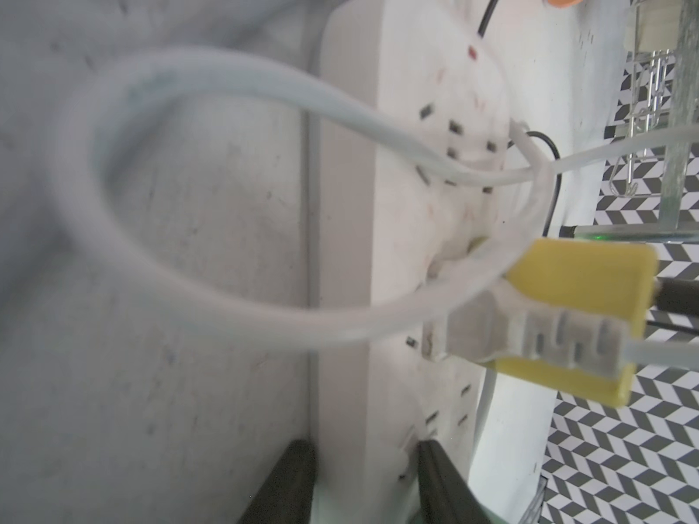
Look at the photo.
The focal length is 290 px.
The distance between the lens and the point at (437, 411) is 0.108 m.
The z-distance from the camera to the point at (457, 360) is 0.114 m.
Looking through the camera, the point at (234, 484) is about 0.079 m away.
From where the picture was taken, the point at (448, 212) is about 0.096 m away.
